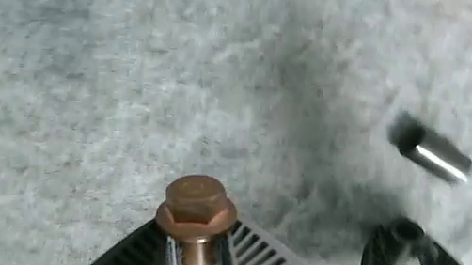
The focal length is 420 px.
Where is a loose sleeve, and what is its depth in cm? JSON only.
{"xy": [431, 155], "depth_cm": 21.7}
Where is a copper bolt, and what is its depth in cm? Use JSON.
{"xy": [196, 209], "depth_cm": 11.2}
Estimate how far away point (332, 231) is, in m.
0.243
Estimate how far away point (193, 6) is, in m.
0.204
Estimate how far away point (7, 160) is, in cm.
22.2
